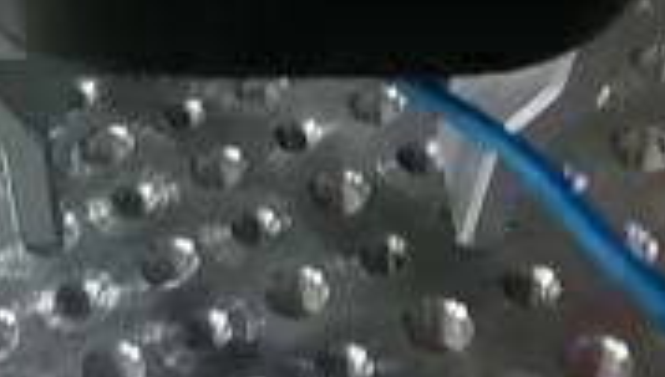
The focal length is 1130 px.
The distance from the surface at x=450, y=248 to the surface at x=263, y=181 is 3 centimetres.
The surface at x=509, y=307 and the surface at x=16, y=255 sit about 7 centimetres from each other.
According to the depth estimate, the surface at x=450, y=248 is 17 centimetres from the camera.
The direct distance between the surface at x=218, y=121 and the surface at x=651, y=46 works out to 7 centimetres.
